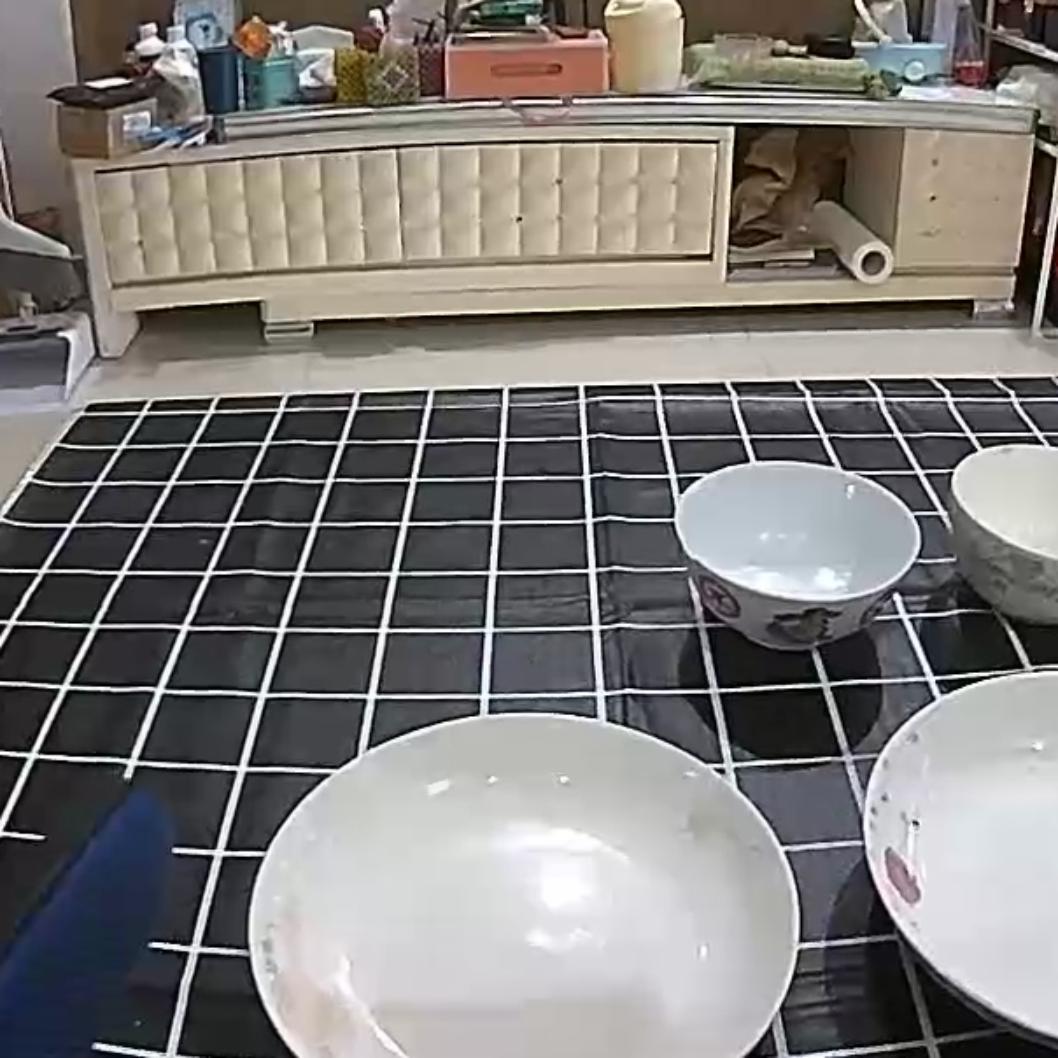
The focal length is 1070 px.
Question: Which way does the white bowl at (790, 552) travel if it's shoved inward, toward the photo's middle, right or left?
Answer: left

Question: If someone blew on the white bowl at (790, 552) from the side facing the middle of the photo, which way would it drift in the image, left or right?
Answer: right

